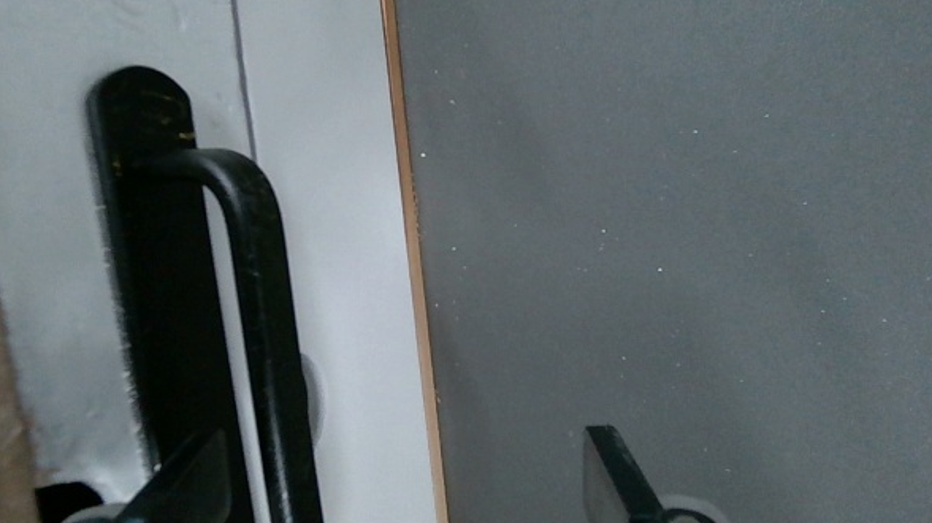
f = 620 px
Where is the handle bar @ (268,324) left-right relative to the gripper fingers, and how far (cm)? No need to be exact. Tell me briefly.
Around 3 centimetres to the left.
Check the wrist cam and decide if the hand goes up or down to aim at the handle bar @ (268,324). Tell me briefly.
In the picture, up.
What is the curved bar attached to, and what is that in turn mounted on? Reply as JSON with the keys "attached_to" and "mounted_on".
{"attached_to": "long backplate", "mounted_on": "white surface"}
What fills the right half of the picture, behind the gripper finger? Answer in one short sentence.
It is a flat grey panel with small white specks and a brown edge.
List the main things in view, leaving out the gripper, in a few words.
Black handle, white surface, grey speckled panel
